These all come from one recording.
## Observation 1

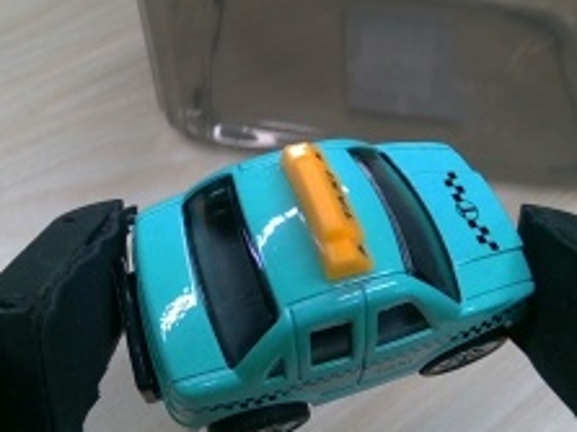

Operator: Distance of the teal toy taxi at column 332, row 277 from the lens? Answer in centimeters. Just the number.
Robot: 7.8
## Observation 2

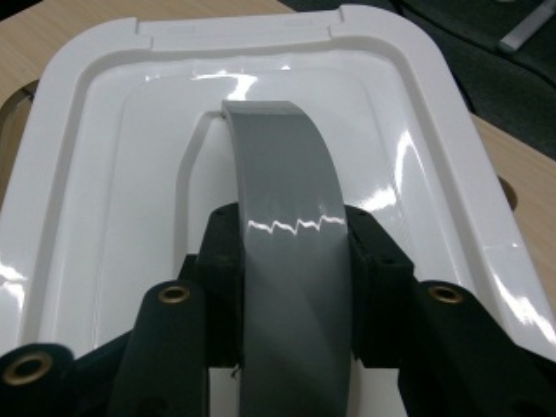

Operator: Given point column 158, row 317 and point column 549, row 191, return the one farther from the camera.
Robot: point column 549, row 191
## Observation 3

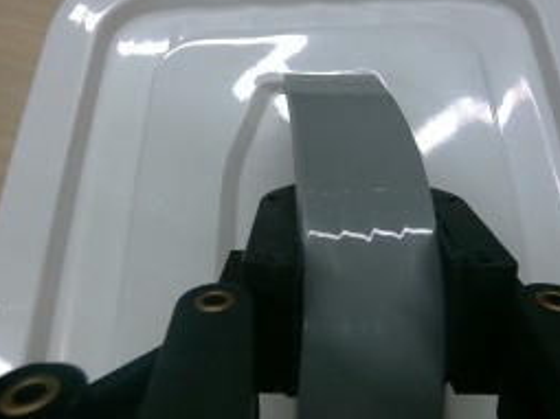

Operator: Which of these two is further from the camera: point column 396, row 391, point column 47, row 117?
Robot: point column 47, row 117
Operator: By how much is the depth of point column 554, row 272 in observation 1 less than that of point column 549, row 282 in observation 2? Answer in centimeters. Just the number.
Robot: 25.2
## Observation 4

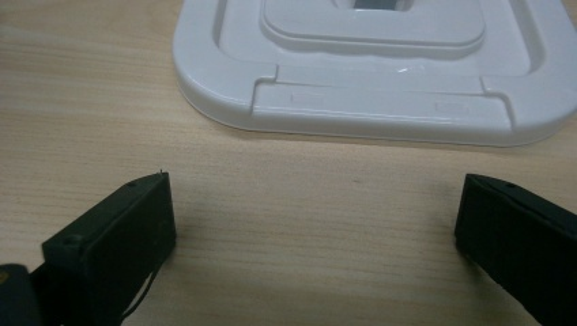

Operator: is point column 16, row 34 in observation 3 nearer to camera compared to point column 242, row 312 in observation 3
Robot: No
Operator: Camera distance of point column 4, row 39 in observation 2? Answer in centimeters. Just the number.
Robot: 41.5
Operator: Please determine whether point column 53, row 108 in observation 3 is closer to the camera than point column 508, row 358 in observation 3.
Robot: No
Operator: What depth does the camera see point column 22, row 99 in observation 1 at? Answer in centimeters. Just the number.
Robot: 22.5
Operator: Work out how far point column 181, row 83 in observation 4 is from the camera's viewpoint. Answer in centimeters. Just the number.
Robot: 11.5
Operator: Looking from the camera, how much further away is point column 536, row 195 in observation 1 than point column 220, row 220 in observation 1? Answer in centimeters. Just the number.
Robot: 14.7
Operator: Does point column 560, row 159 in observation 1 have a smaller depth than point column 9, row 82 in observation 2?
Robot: Yes
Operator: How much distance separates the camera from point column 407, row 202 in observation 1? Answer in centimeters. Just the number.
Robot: 9.0
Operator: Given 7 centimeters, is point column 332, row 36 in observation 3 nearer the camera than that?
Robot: No
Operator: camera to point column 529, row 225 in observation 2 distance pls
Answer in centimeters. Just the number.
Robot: 36.6
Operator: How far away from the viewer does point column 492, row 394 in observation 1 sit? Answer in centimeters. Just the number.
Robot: 18.5
